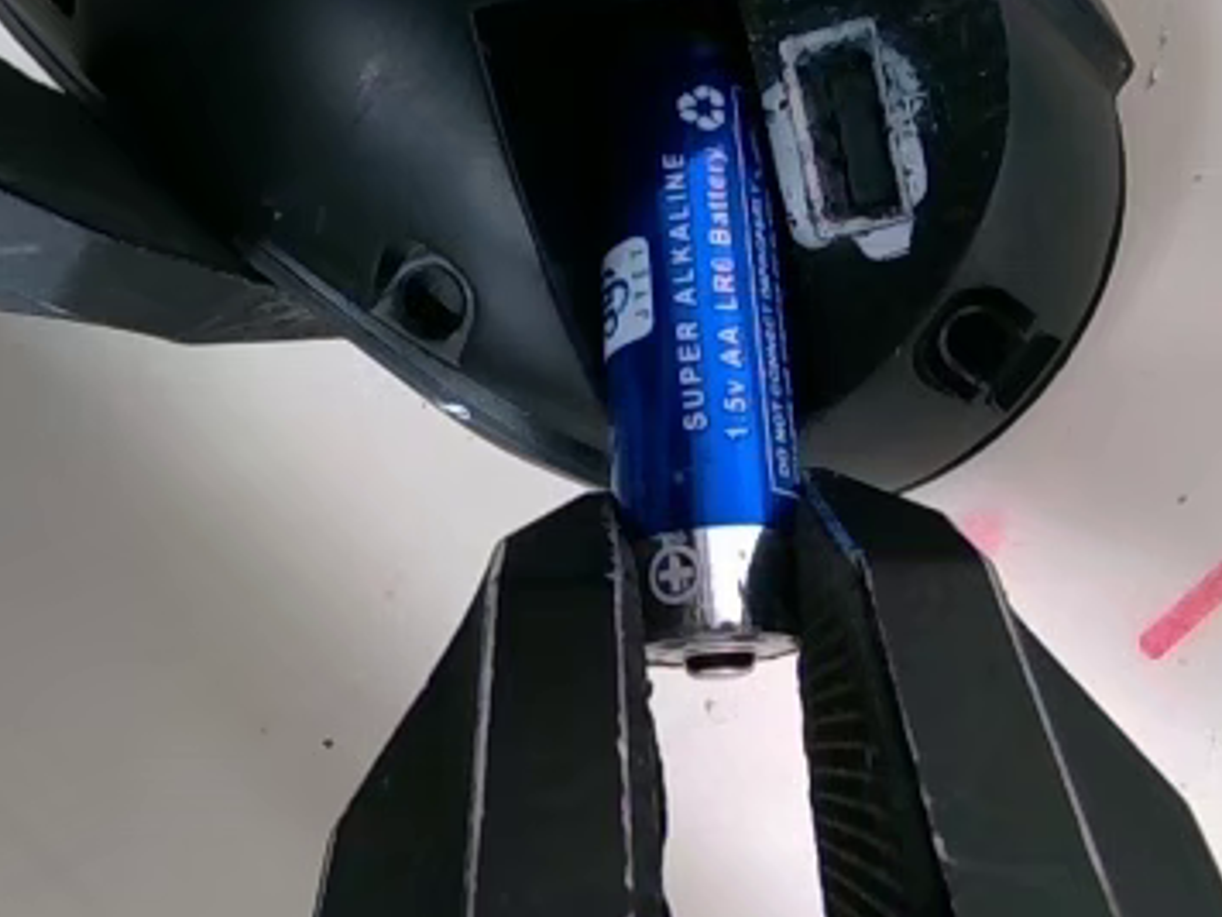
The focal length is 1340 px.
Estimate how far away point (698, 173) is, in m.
0.098
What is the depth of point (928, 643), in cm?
7.4
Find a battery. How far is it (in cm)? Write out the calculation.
Location: (698, 393)
Edge pixels: (605, 342), (779, 328)
Apparent size = √((779 − 605)² + (342 − 328)²) = 175 px
True size ≈ 1.3 cm
Distance = focal length × true size ÷ apparent size = 1340 × 1.3 ÷ 175 = 10.0 cm
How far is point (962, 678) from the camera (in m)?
0.071
